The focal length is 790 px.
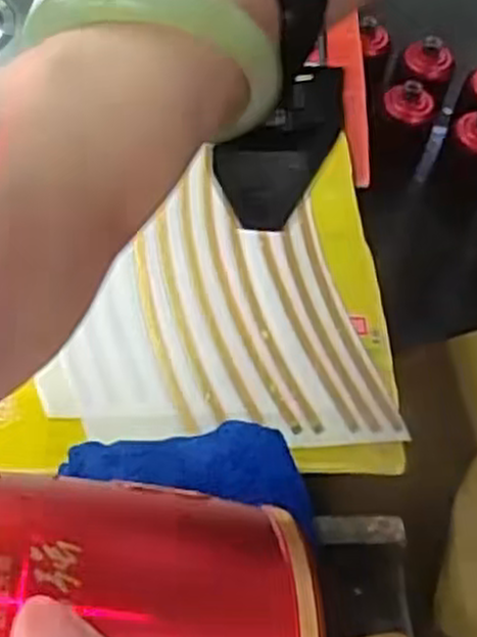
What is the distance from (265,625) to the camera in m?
0.246

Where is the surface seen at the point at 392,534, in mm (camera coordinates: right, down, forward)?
(56, 78, 322)

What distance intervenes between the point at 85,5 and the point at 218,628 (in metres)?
0.176

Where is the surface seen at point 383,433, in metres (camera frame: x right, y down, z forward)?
(0.063, 0.048, 0.374)

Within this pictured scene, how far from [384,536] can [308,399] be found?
7.4cm

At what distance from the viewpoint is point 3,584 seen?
210 mm

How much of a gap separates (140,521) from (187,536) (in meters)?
0.015

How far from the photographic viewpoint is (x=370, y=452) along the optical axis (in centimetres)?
37.0

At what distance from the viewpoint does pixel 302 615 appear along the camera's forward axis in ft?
0.829

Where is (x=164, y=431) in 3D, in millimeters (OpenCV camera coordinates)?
(-34, 50, 369)

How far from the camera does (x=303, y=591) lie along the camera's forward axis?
0.256 metres

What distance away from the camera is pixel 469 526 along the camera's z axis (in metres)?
0.394

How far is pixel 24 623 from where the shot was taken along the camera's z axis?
0.660 feet

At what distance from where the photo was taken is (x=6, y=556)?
21.5 centimetres

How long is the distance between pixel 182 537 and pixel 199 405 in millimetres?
126

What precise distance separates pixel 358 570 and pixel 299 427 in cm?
6.3

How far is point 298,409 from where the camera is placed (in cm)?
37.4
